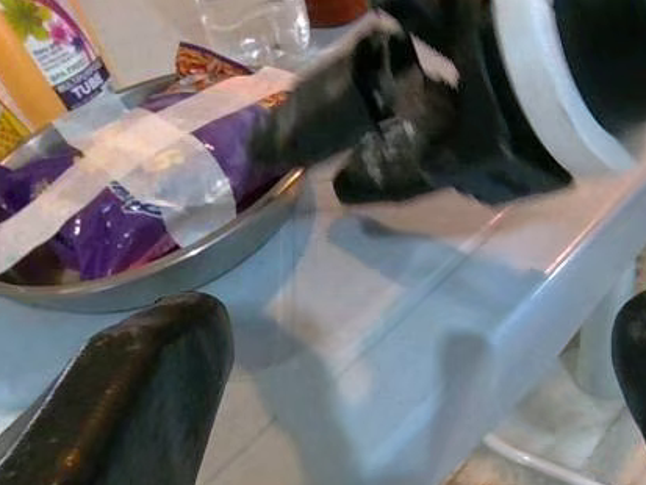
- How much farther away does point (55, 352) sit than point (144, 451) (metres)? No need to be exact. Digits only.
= 0.19
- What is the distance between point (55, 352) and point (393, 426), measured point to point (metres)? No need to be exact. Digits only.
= 0.14
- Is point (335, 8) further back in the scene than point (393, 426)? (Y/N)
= Y
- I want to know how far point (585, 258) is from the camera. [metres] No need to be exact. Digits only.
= 0.22
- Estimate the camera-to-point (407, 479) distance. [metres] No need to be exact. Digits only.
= 0.18
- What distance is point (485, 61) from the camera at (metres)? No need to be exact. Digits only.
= 0.14
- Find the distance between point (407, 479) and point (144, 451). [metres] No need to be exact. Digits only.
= 0.13
